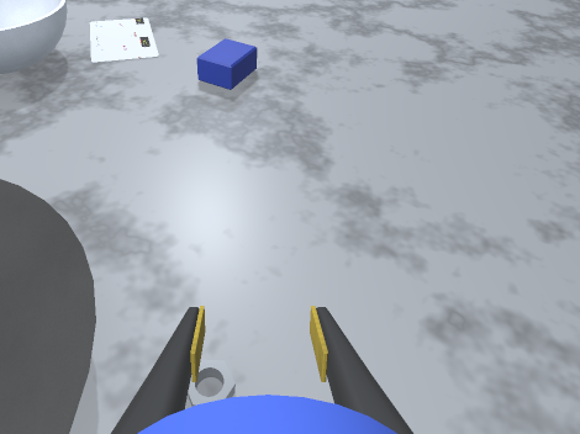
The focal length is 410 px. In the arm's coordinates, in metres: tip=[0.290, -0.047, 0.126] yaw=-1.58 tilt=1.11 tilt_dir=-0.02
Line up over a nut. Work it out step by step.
Nut: pixel (215, 372)
Where the gripper would land, going straight down: (253, 360)
Gap right in the image ≈ -0.015 m
Gap up in the image ≈ -0.007 m
Image right, in the arm's axes = (cos(yaw), sin(yaw)) = (cos(-1.58), sin(-1.58)) = (-0.009, -1.000)
Image up, in the arm's axes = (-sin(yaw), cos(yaw)) = (1.000, -0.009)
Move = gap right * image right + gap up * image up = -0.015 * (-0.009, -1.000) + (-0.007) * (1.000, -0.009) = (-0.007, 0.015) m
New position = tip + move = (0.290, -0.047) + (-0.007, 0.015) = (0.283, -0.032) m
Distance to move = sqrt((-0.007)^2 + 0.015^2) = 0.017 m
Lined up already (within 0.02 m)? 0.017 < 0.02, so yes
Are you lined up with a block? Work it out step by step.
Block: pixel (227, 63)
Where the gripper would land, going straight down: (253, 360)
Gap right in the image ≈ -0.018 m
Gap up in the image ≈ 0.211 m
Image right, in the arm's axes = (cos(yaw), sin(yaw)) = (cos(-1.58), sin(-1.58)) = (-0.009, -1.000)
Image up, in the arm's axes = (-sin(yaw), cos(yaw)) = (1.000, -0.009)
Move = gap right * image right + gap up * image up = -0.018 * (-0.009, -1.000) + 0.211 * (1.000, -0.009) = (0.211, 0.016) m
New position = tip + move = (0.290, -0.047) + (0.211, 0.016) = (0.501, -0.031) m
Distance to move = sqrt(0.211^2 + 0.016^2) = 0.212 m
Lined up (within 0.02 m)? 0.212 >= 0.02, so no
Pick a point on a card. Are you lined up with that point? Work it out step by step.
Card: pixel (121, 40)
Where the gripper would land, going straight down: (253, 360)
Gap right in the image ≈ -0.114 m
Gap up in the image ≈ 0.289 m
Image right, in the arm's axes = (cos(yaw), sin(yaw)) = (cos(-1.58), sin(-1.58)) = (-0.009, -1.000)
Image up, in the arm's axes = (-sin(yaw), cos(yaw)) = (1.000, -0.009)
Move = gap right * image right + gap up * image up = -0.114 * (-0.009, -1.000) + 0.289 * (1.000, -0.009) = (0.290, 0.111) m
New position = tip + move = (0.290, -0.047) + (0.290, 0.111) = (0.580, 0.064) m
Distance to move = sqrt(0.290^2 + 0.111^2) = 0.311 m
Lined up (within 0.02 m)? 0.311 >= 0.02, so no
